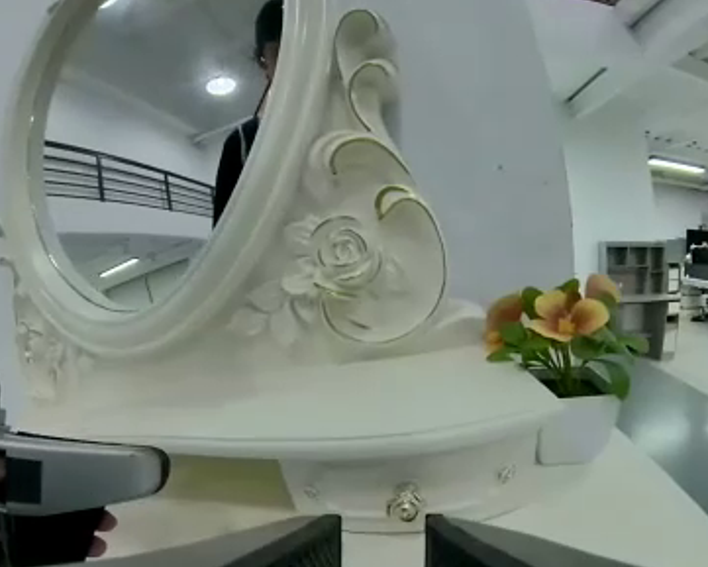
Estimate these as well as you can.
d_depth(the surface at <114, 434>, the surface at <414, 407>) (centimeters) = 4.2
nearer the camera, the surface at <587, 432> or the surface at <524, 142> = surface at <587, 432>
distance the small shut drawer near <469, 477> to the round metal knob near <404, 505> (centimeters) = 4.4
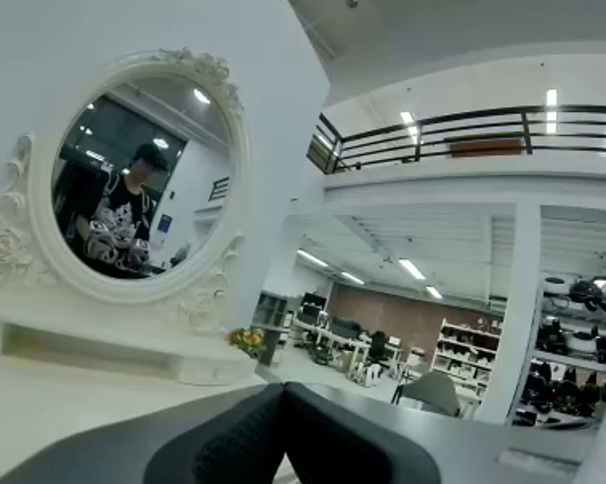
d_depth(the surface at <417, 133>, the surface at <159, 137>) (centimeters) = 250.1
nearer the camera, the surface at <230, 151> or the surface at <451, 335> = surface at <230, 151>
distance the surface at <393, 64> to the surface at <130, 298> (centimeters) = 504.2
